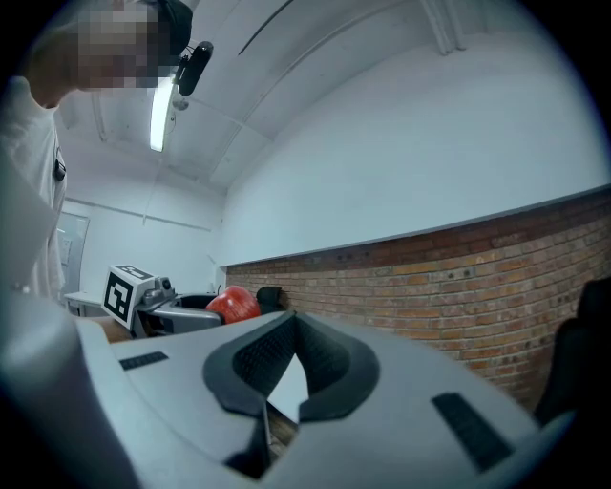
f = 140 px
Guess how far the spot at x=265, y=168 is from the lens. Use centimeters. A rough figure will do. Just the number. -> 173
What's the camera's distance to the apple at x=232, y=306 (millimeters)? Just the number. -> 178
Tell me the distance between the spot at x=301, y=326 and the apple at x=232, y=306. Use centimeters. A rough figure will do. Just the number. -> 13
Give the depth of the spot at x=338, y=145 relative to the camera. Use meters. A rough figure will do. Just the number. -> 0.97
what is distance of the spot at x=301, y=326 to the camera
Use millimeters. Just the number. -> 96
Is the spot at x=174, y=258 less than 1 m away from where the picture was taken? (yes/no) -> no
